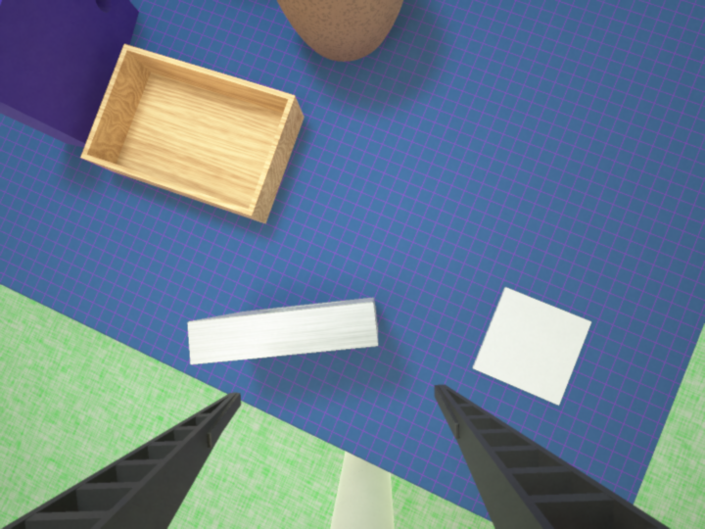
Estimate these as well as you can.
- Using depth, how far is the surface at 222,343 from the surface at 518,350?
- 7.2 inches
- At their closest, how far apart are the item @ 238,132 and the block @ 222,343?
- 2.4 inches
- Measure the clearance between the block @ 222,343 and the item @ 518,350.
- 2.7 inches
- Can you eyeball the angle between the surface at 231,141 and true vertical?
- 90 degrees
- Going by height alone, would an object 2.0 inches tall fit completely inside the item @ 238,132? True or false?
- false
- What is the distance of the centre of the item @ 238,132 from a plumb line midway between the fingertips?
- 7.2 inches
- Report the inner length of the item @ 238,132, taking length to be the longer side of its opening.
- 4.6 inches
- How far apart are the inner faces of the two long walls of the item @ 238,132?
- 3.0 inches
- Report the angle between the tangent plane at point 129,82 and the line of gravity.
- 0 degrees
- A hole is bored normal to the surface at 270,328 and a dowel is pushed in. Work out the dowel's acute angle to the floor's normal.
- 0 degrees
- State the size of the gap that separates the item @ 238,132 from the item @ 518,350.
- 6.7 inches
